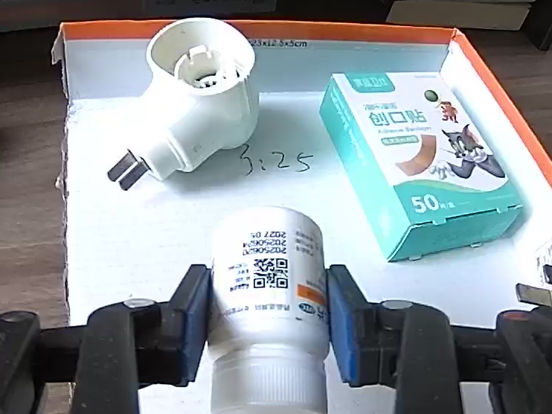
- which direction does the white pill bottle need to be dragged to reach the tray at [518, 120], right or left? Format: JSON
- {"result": "right"}
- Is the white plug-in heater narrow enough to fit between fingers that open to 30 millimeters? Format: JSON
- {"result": false}
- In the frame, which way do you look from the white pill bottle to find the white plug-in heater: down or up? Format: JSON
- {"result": "up"}
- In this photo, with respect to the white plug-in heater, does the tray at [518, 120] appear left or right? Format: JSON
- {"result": "right"}
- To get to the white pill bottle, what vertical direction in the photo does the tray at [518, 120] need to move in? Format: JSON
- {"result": "down"}
